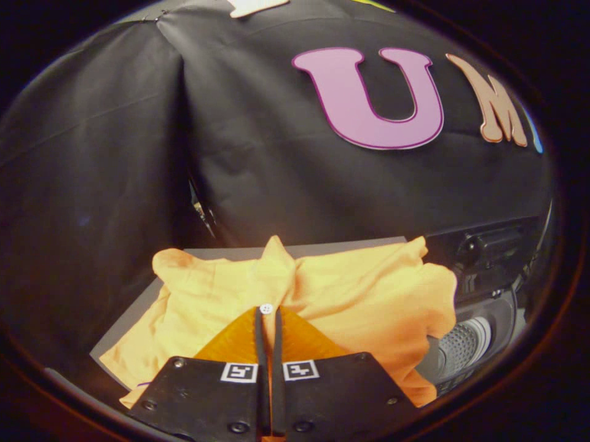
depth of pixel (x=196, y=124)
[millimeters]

398 mm

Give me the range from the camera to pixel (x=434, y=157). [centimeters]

35.3 cm

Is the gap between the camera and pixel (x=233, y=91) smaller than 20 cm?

no

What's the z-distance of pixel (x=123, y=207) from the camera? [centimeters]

27.8 cm

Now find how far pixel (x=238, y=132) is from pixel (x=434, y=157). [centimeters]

45.3 cm

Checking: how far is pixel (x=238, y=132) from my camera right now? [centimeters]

40.6 cm

